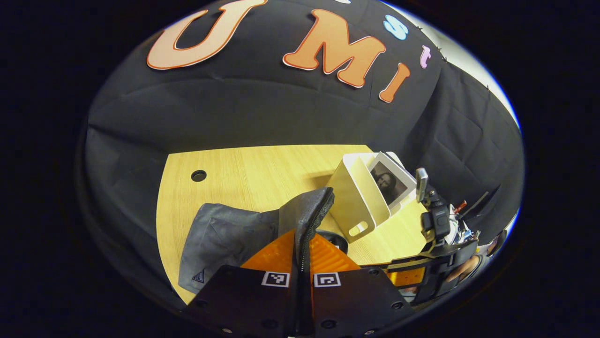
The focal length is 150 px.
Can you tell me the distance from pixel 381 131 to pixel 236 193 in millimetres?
959

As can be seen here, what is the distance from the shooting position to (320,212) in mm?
130

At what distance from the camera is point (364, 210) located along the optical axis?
37.2 cm

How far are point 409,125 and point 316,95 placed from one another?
91.8 cm

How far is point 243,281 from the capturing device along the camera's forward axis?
5.4 centimetres

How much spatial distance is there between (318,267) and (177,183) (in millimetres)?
557

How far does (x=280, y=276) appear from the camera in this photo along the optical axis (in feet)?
0.207

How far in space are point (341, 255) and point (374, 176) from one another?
0.477 meters

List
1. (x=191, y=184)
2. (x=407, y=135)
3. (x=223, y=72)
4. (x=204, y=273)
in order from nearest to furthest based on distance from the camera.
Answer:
(x=204, y=273) → (x=223, y=72) → (x=191, y=184) → (x=407, y=135)

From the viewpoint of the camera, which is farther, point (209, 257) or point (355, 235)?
point (355, 235)

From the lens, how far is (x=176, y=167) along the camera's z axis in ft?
1.481

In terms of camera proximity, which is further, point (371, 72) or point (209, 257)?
point (371, 72)

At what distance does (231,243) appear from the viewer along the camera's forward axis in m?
0.302

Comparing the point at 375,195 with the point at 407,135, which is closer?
the point at 375,195

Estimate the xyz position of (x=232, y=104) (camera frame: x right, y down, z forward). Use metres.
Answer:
(-0.227, -0.267, 0.426)

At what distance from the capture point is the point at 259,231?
35.0cm

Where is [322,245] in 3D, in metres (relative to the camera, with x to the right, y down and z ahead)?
(0.019, 0.065, 0.107)

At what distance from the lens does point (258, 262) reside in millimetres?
81

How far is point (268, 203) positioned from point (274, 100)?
0.410m

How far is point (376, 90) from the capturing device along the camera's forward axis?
1.832ft

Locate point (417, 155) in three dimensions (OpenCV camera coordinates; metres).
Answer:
(0.982, -0.170, 0.955)

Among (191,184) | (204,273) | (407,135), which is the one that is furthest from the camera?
(407,135)

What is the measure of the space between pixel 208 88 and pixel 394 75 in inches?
32.31
